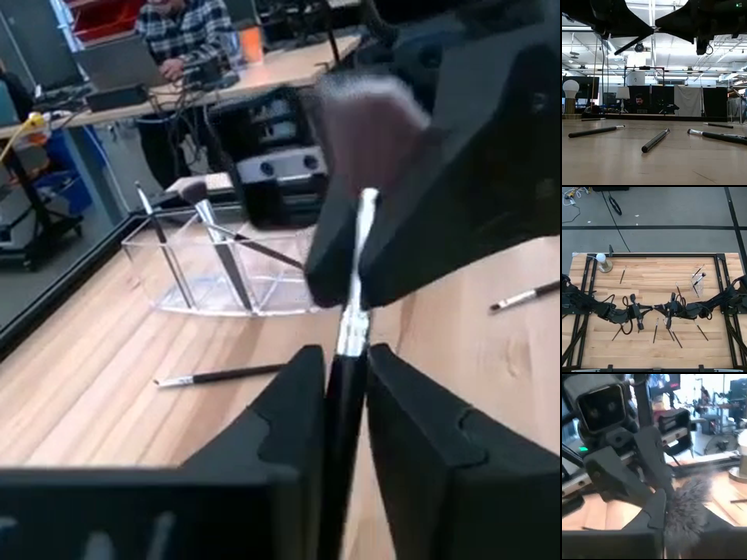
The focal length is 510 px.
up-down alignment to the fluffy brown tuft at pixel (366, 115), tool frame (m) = 0.052 up
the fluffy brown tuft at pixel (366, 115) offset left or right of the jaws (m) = 0.008 to the right
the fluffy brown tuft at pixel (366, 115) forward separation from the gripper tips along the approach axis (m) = 0.047
